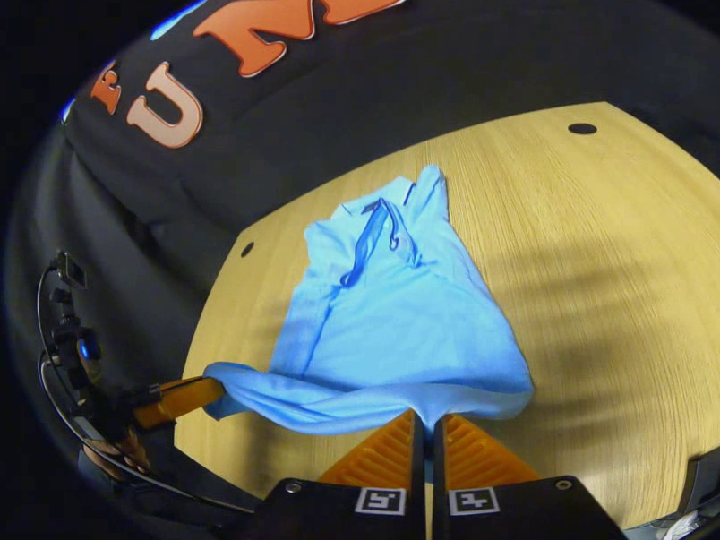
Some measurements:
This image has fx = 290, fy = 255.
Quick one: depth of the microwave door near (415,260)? I can't tell, because I don't see any microwave door.
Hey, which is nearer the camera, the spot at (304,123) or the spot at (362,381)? The spot at (362,381).
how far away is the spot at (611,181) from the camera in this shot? 239mm.
